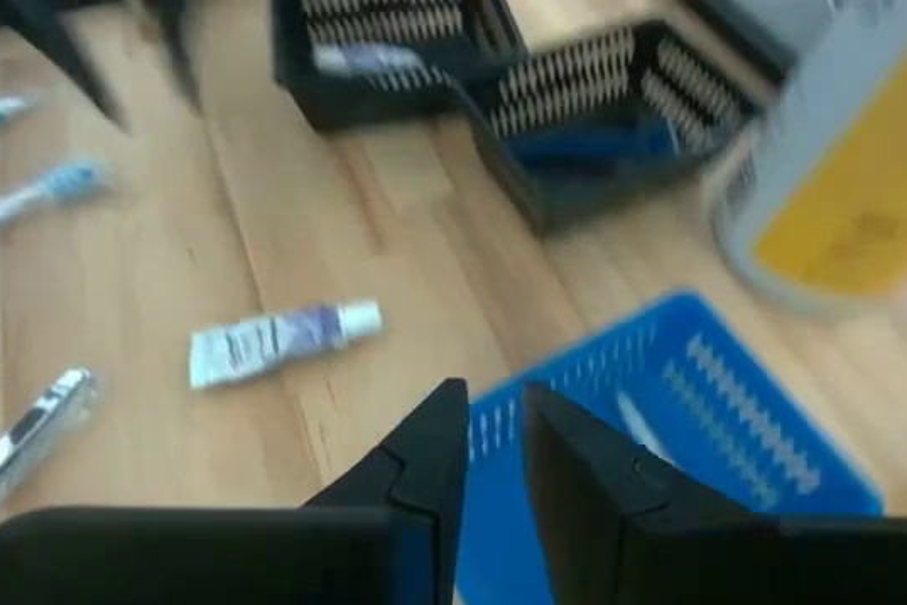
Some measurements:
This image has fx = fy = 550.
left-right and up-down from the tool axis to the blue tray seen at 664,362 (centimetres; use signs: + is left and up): (-9.4, -6.5)
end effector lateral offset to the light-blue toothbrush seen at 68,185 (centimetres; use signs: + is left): 25.5
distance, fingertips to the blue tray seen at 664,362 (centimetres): 18.6
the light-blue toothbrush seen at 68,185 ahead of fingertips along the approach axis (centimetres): 25.5
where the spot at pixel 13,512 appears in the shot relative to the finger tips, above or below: below
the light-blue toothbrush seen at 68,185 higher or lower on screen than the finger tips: higher
